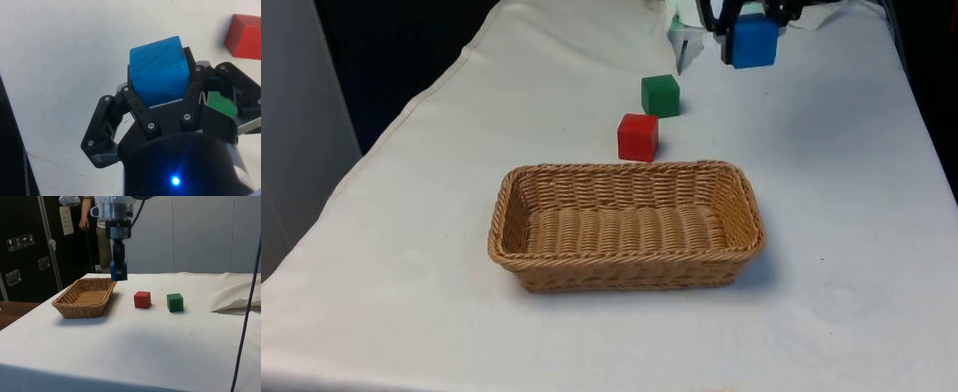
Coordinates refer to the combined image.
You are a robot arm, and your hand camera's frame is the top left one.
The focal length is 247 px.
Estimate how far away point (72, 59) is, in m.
0.436
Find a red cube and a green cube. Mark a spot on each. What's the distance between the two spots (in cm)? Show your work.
Red cube: at (244, 36), depth ≈ 35.4 cm
Green cube: at (222, 104), depth ≈ 42.4 cm
Gap in the image plane ≈ 9.6 cm
Depth gap = 42.4 - 35.4 = 7.0 cm
Total distance = √(gap in the image plane² + depth gap²) = √(9.6² + 7.0²) = 11.9 cm
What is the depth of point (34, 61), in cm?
44.2
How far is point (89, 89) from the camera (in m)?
0.474
